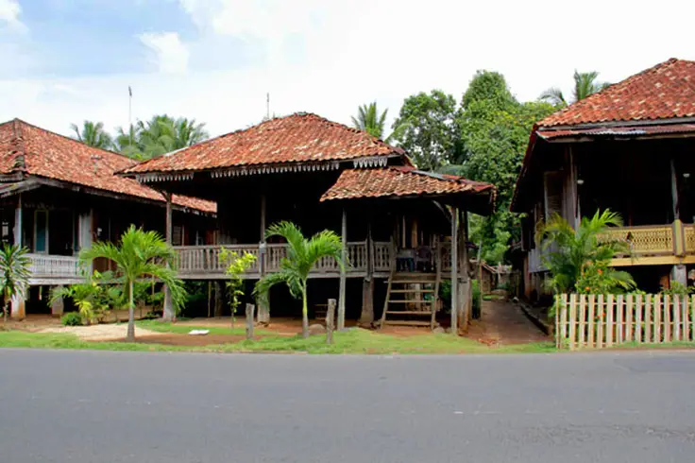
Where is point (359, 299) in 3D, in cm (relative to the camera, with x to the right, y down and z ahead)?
(38, 219, 2077)

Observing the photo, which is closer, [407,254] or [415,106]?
[407,254]

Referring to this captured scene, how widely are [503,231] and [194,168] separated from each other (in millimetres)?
22823

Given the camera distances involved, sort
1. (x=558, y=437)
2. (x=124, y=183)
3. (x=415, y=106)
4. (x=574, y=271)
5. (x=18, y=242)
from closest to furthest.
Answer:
(x=558, y=437)
(x=574, y=271)
(x=18, y=242)
(x=124, y=183)
(x=415, y=106)

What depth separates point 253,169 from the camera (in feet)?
56.6

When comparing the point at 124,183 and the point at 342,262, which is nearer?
the point at 342,262

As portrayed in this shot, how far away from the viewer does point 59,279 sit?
19.9 metres

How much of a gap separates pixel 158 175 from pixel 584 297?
480 inches

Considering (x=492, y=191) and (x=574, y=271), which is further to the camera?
(x=492, y=191)

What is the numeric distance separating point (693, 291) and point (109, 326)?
1500 cm

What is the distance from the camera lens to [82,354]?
1112cm

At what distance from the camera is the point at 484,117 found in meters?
39.0

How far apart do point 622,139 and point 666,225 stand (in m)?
2.39

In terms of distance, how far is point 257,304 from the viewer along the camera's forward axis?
755 inches

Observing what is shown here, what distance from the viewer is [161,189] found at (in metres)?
19.4

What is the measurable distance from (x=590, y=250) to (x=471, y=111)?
28.7 meters

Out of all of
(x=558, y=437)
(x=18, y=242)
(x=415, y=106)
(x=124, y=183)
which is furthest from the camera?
(x=415, y=106)

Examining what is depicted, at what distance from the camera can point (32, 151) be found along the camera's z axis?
2033 cm

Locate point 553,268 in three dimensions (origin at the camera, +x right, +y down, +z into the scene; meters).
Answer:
(4.19, 0.76, 12.96)

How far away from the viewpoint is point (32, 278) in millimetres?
18797

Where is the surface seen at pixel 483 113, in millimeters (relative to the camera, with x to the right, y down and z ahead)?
(8350, -7195, 39094)

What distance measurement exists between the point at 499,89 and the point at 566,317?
32.2 meters

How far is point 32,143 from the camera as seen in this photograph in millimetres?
21234
